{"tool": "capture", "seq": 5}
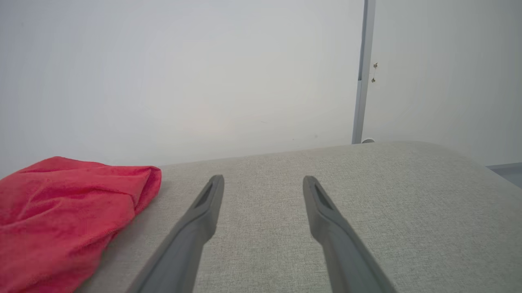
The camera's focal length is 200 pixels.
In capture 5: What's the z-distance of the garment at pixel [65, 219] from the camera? ~187mm
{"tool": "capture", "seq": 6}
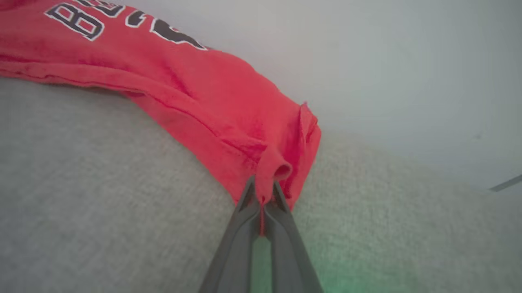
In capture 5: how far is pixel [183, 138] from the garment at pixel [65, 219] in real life ~386mm
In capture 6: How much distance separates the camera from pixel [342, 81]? ~257mm
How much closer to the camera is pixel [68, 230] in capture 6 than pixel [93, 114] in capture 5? 417mm
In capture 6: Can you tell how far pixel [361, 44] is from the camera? ~217mm
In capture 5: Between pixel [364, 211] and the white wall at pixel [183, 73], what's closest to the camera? pixel [364, 211]
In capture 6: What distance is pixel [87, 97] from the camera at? ~161mm
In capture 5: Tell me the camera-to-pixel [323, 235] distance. ~77mm
